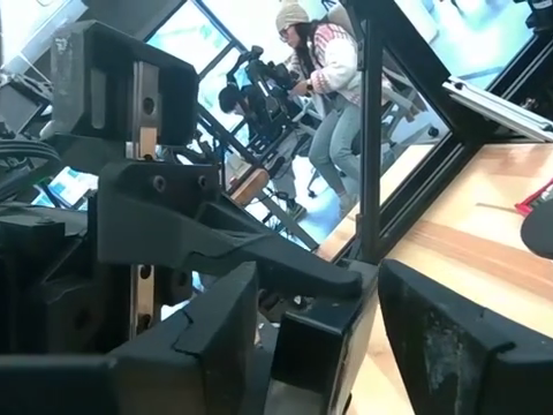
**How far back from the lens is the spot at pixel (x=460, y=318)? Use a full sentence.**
The image puts the spot at pixel (x=460, y=318) at a depth of 68 mm.

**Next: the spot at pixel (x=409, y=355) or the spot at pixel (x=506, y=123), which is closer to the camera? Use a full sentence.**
Of the spot at pixel (x=409, y=355) and the spot at pixel (x=506, y=123), the shallower in depth is the spot at pixel (x=409, y=355).

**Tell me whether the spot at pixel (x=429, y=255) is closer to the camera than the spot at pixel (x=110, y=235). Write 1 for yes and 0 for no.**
0

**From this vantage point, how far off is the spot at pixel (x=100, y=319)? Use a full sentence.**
The distance between the lens and the spot at pixel (x=100, y=319) is 132 mm.

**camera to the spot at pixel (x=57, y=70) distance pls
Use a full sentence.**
The estimated depth of the spot at pixel (x=57, y=70) from the camera is 114 mm.

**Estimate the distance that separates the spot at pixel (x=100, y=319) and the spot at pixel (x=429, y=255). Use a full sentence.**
The segment joining the spot at pixel (x=100, y=319) and the spot at pixel (x=429, y=255) has a length of 391 mm.

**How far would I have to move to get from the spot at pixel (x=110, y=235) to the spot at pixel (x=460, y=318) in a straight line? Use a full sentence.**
The distance separating the spot at pixel (x=110, y=235) and the spot at pixel (x=460, y=318) is roughly 95 mm.

